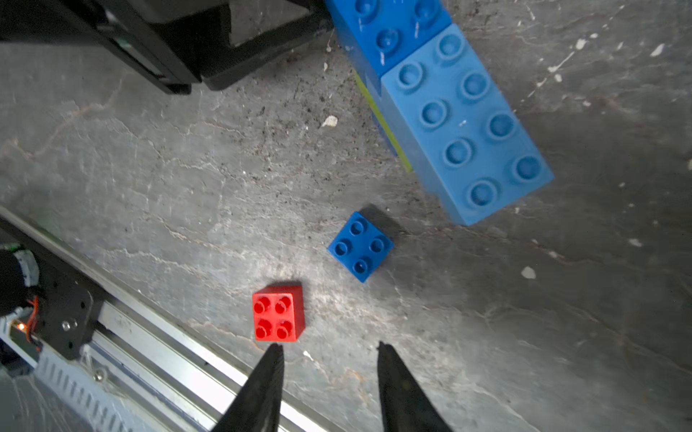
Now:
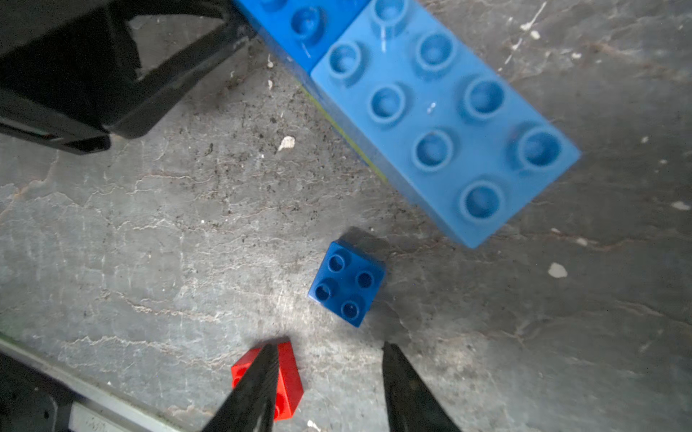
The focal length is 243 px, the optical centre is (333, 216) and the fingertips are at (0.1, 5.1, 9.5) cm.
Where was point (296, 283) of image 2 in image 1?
[315, 240]
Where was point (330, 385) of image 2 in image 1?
[328, 326]
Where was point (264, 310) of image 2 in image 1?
[284, 257]
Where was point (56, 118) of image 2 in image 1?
[176, 65]
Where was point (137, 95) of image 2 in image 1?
[234, 58]
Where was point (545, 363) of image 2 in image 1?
[502, 341]
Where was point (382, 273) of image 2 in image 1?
[390, 245]
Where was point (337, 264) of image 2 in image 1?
[356, 229]
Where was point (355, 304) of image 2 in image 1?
[365, 263]
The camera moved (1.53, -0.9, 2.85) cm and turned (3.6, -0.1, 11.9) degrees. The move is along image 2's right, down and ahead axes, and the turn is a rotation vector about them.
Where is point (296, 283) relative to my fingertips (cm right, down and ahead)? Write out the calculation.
Match in image 1: (315, 240)
Lens distortion: small
Without the rotation = (315, 240) rotated by (-3.6, 0.1, -11.9) degrees = (322, 259)
Parallax in x = 322 − 296 = 26 px
Pixels from centre = 322 − 333 = -11 px
Depth = (focal length × move right − pixels from centre × move ahead) ÷ parallax = (243 × 1.53 − (-11) × 2.85) ÷ 26 = (371.79 − (-31.35)) ÷ 26 = 403.14 ÷ 26 = 15.5 cm
Right of the camera ≈ -2.4 cm
Down from the camera ≈ 4.0 cm
From the fingertips = (right, down, depth) − fingertips = (-2.4, 4.0, 15.5) − (0.1, 5.1, 9.5) = (-2.5, -1.1, 6.0) cm
Would the fingertips close on that exact spot? no
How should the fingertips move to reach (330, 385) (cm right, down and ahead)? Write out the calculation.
Match in image 1: (328, 326)
Lens distortion: small
Without the rotation = (328, 326) rotated by (-3.6, 0.1, -11.9) degrees = (353, 343)
Parallax in y = 343 − 385 = -42 px
Pixels from centre = 343 − 216 = 127 px
Depth = (focal length × move down − pixels from centre × move ahead) ÷ parallax = (243 × (-0.9) − 127 × 2.85) ÷ (-42) = (-218.7 − 361.95) ÷ (-42) = -580.65 ÷ (-42) = 13.8 cm
Right of the camera ≈ -0.2 cm
Down from the camera ≈ 9.0 cm
From the fingertips = (right, down, depth) − fingertips = (-0.2, 9.0, 13.8) − (0.1, 5.1, 9.5) = (-0.3, 3.9, 4.3) cm
Would the fingertips close on that exact spot? no
